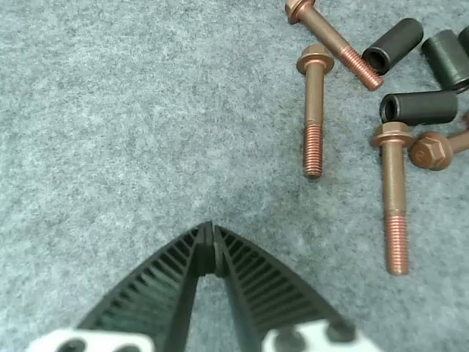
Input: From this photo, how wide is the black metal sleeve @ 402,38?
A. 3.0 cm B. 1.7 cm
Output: B.
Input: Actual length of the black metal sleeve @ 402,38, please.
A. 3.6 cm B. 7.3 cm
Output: A.
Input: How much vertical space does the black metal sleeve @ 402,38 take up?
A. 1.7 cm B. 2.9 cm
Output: A.
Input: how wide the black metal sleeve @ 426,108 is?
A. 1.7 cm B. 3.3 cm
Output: A.
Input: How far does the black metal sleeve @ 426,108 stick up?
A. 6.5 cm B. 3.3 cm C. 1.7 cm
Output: C.
